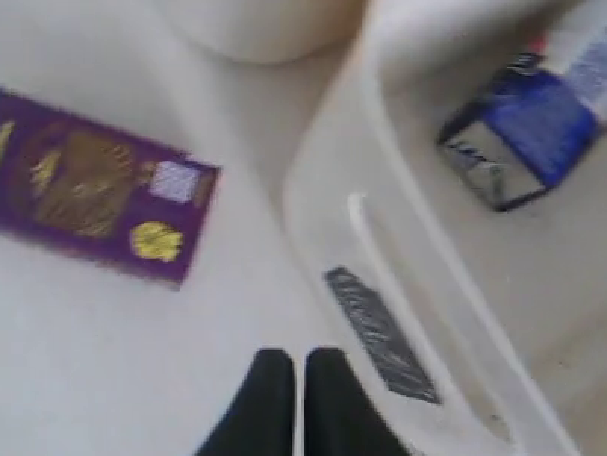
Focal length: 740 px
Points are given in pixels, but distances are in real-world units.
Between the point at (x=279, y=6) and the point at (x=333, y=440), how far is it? My estimate is 21.0 centimeters.
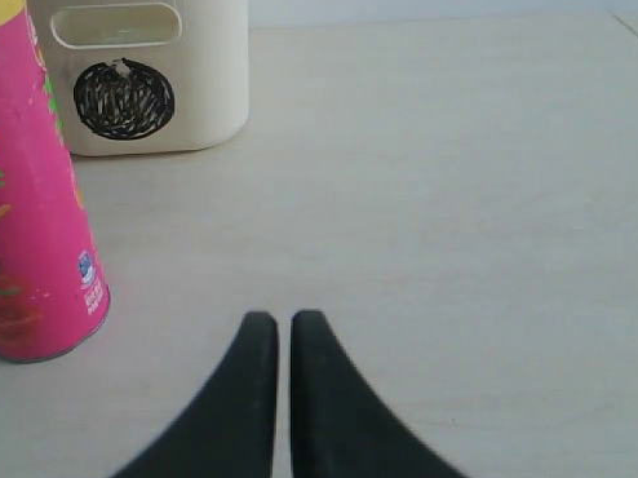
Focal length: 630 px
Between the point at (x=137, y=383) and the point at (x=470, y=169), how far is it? My estimate is 26.3 centimeters.
